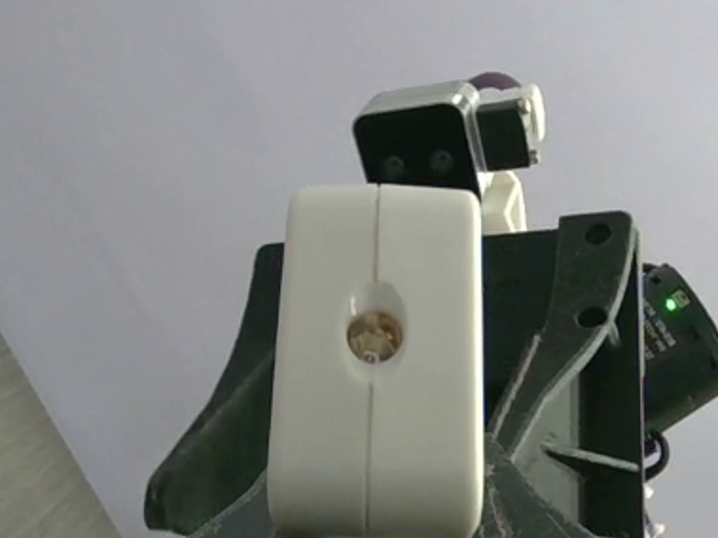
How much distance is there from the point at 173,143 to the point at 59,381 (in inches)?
10.87

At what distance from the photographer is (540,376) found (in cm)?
20.3

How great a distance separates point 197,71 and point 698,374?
661mm

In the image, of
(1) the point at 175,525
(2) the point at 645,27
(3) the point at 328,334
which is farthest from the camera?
(2) the point at 645,27

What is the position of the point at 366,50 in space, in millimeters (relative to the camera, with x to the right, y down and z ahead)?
(10, -218, 847)

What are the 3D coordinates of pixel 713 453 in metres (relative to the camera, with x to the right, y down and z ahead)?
(0.396, 0.206, 0.874)

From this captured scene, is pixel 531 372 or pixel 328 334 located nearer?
pixel 328 334

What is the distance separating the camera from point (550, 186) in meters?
0.854

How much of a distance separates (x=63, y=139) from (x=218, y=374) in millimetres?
283

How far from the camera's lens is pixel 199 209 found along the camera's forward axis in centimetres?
86.0

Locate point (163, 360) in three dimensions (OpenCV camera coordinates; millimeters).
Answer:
(-204, 98, 871)

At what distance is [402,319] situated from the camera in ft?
0.256

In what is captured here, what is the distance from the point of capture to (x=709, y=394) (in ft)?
1.022

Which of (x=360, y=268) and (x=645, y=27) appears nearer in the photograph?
(x=360, y=268)

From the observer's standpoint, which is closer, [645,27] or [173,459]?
[173,459]

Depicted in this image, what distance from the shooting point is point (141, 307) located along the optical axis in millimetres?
867

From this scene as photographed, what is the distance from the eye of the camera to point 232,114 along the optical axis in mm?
853

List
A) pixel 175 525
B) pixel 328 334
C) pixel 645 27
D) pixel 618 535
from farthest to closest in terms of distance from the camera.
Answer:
pixel 645 27 → pixel 618 535 → pixel 175 525 → pixel 328 334

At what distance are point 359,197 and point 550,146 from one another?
2.634 ft

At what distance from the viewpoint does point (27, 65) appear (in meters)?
0.853

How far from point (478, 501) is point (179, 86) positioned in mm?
823

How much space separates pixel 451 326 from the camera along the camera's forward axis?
7.7 cm
